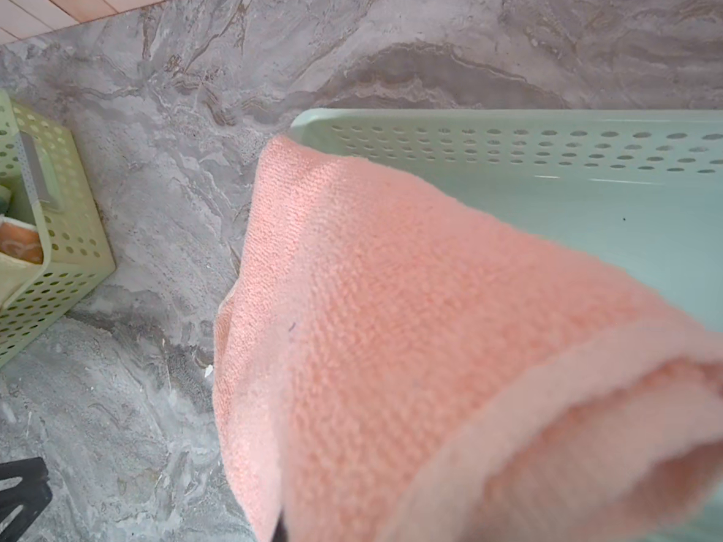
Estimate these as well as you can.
Depth of pixel [86, 233] from the viewer?
A) 0.81 m
B) 0.41 m
=> B
Depth of pixel [375, 60] from the viewer?
A) 0.35 m
B) 0.65 m
=> A
Depth of pixel [119, 17] from the viewer?
A) 0.12 m
B) 0.46 m
C) 0.90 m
D) 0.23 m
=> B
Depth of pixel [361, 47] from the viewer?
A) 1.29 m
B) 0.36 m
C) 0.55 m
D) 0.84 m
=> B
Depth of pixel [219, 495] from the viewer?
A) 0.37 m
B) 0.18 m
=> A
Depth of pixel [253, 45] from the viewer?
A) 0.55 m
B) 0.28 m
C) 0.40 m
=> C
From the camera, how far is pixel [234, 35]?
A) 0.73 m
B) 0.40 m
=> B
How far is pixel [361, 47] to pixel [253, 45]?
A) 0.22 m
B) 0.06 m
C) 0.43 m
D) 0.12 m
=> D
